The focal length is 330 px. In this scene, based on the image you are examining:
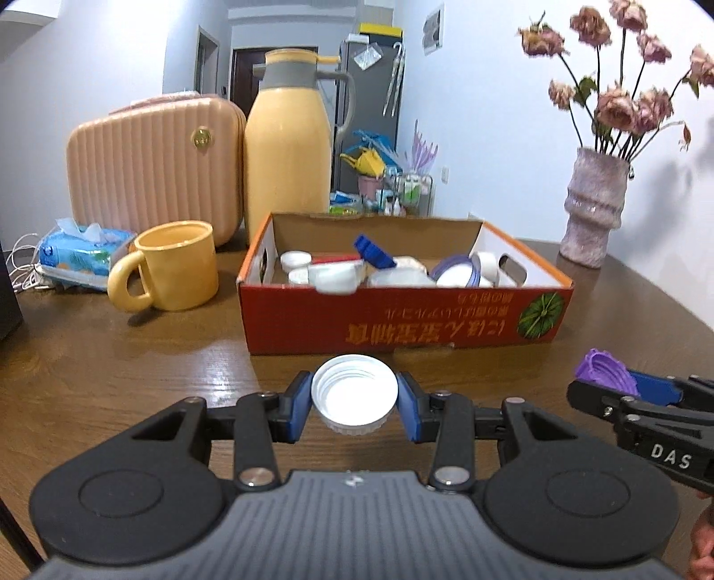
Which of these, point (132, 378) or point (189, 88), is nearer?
point (132, 378)

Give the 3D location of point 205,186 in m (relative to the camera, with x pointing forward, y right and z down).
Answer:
(0.429, -0.218, -0.161)

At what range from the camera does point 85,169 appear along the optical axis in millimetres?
364

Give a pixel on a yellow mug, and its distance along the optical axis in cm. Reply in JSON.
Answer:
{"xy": [172, 268], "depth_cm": 31.2}

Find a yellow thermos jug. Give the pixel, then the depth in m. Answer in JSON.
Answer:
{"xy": [288, 156], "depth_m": 0.439}

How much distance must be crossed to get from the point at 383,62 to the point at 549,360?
3.05 m

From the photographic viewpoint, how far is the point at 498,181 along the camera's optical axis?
129.2 cm

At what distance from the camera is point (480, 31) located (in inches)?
46.55

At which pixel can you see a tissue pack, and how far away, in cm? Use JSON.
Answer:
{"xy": [83, 257], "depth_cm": 32.4}

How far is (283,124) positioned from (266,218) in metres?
0.14

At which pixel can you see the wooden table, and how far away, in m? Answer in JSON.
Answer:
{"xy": [134, 370], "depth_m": 0.245}

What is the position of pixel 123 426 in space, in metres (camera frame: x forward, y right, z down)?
(0.193, -0.175, 0.096)

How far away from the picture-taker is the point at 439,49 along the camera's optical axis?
66.24 inches

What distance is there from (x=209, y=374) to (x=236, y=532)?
0.792ft

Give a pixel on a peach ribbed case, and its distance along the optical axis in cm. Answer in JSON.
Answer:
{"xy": [154, 167], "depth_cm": 39.7}

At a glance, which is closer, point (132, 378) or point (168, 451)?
point (168, 451)

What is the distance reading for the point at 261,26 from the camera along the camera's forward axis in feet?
10.79

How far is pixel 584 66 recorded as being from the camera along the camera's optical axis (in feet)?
2.13

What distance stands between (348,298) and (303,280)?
14.7 cm

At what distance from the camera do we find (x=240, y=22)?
10.427 feet

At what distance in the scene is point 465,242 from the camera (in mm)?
502

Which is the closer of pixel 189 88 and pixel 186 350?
pixel 186 350

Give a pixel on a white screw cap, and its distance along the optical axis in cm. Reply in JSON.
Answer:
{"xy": [354, 395], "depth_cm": 14.3}
